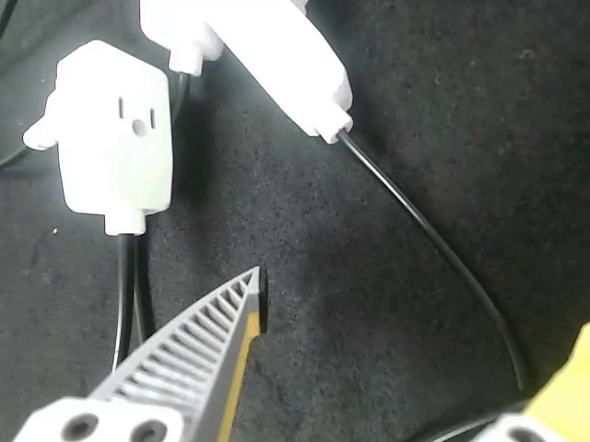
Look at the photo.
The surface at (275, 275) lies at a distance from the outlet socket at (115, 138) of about 66 mm.
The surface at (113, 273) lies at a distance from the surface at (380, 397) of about 106 mm.
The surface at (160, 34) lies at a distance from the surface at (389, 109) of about 76 mm.
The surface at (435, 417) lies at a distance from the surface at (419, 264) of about 46 mm.
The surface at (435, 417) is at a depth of 126 mm.
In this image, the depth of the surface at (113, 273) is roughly 162 mm.
